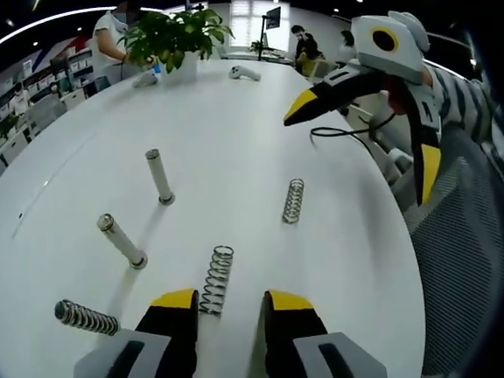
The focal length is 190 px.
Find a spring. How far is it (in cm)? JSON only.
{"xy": [211, 303], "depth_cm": 11.8}
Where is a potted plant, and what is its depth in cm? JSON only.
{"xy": [182, 52], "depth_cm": 43.7}
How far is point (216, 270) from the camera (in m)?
0.135
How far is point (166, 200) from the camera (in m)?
0.175
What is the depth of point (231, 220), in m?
0.166
